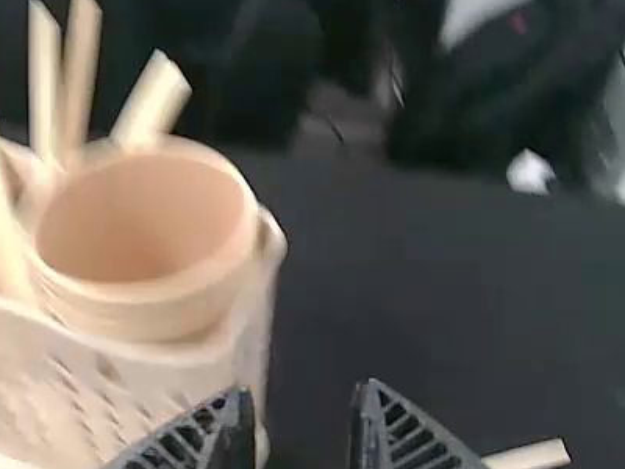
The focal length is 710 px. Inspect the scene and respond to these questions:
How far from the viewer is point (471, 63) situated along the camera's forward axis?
1269 millimetres

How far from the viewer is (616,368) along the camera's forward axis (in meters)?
0.39

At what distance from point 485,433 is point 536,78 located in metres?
0.94

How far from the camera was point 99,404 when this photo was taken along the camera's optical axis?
26.3 cm

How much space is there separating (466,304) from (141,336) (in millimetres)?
233

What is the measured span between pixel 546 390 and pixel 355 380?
0.332 ft

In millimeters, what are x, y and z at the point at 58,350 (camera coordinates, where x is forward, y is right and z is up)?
(240, -87, -40)

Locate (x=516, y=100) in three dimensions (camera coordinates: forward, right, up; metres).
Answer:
(1.209, 0.340, 0.222)

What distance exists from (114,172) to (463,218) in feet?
0.83

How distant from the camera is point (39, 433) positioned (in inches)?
11.94

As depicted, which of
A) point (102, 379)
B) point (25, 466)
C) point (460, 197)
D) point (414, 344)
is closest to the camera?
point (102, 379)

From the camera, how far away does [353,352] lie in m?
0.39

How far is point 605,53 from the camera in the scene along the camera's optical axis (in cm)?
109.8

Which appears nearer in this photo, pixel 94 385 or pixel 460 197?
pixel 94 385

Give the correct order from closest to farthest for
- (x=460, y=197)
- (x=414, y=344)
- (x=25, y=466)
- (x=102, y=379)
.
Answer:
1. (x=102, y=379)
2. (x=25, y=466)
3. (x=414, y=344)
4. (x=460, y=197)

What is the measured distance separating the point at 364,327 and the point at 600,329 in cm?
13.3

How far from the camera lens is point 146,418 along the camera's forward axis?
10.23 inches

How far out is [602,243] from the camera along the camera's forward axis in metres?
0.44

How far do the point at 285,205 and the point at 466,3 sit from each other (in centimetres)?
112.1

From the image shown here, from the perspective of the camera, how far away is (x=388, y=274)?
1.388 feet

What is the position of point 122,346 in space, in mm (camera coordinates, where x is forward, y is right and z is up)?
(229, -62, -37)

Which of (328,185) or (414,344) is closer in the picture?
(414,344)

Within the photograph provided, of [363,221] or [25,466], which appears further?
[363,221]
